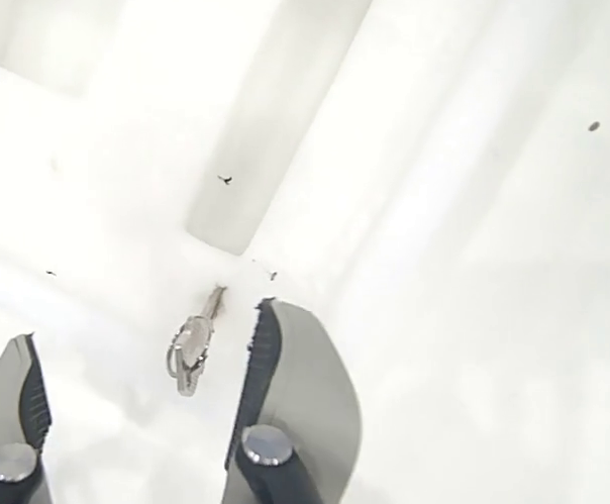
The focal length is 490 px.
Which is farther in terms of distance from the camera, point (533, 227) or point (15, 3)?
point (533, 227)

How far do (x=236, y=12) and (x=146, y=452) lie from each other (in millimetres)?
176

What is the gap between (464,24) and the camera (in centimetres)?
16.9

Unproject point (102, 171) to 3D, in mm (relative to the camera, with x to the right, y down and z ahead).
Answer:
(-70, -30, 163)

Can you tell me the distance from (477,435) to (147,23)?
198 millimetres

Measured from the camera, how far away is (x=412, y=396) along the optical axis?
0.208 meters

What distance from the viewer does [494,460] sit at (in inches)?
8.30

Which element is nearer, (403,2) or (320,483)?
(320,483)

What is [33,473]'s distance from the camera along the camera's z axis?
0.227 feet

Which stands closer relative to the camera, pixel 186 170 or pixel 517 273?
pixel 186 170

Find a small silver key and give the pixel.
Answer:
[192, 345]

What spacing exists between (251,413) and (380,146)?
4.04 inches

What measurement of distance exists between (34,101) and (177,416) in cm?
13.8

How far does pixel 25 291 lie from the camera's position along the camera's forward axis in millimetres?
164

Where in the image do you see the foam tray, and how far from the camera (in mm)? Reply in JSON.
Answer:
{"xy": [128, 160], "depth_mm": 164}

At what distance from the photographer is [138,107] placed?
0.540 ft

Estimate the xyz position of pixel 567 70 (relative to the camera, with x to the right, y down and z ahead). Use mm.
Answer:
(88, -62, 205)

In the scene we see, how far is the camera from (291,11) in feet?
0.553

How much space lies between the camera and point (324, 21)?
0.170 m
